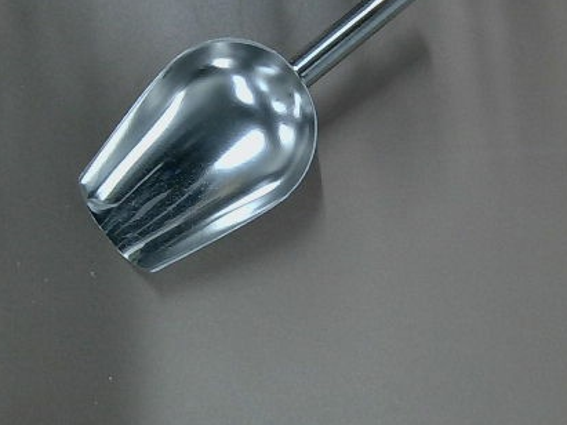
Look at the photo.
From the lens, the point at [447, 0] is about 39.3 cm away.
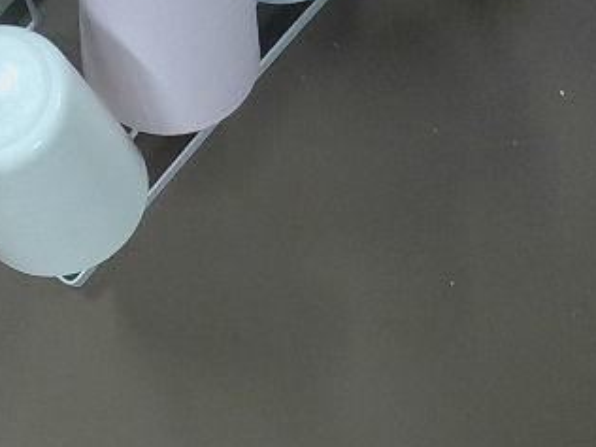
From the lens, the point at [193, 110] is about 35.4 cm away.
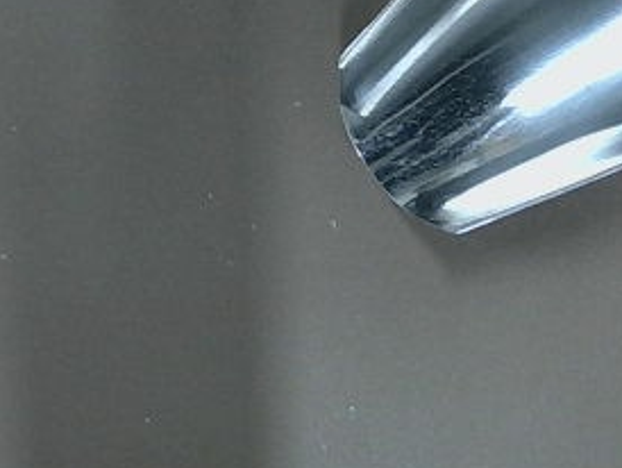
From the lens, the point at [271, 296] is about 36.1 cm away.
